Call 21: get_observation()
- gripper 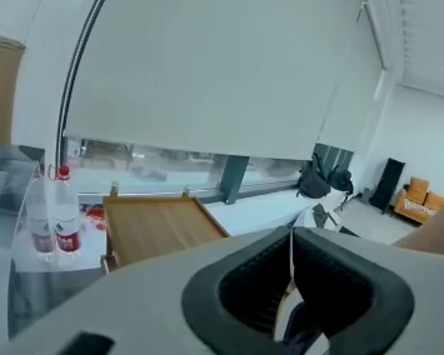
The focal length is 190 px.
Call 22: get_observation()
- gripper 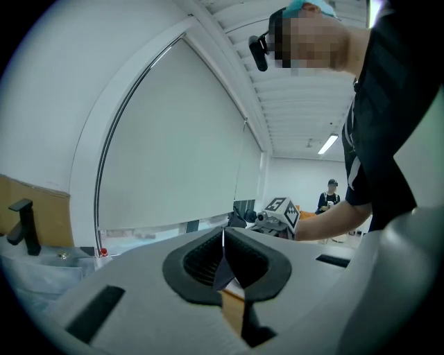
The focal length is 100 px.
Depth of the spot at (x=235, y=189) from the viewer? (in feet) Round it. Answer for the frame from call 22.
6
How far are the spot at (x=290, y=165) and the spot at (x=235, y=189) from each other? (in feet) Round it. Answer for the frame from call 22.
11
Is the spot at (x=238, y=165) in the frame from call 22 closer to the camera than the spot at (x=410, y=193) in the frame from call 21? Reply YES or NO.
YES.
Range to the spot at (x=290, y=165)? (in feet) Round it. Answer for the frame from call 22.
13
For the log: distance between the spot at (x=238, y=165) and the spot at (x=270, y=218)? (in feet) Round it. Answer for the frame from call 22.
6
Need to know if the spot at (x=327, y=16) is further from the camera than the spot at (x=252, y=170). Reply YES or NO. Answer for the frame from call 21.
NO.
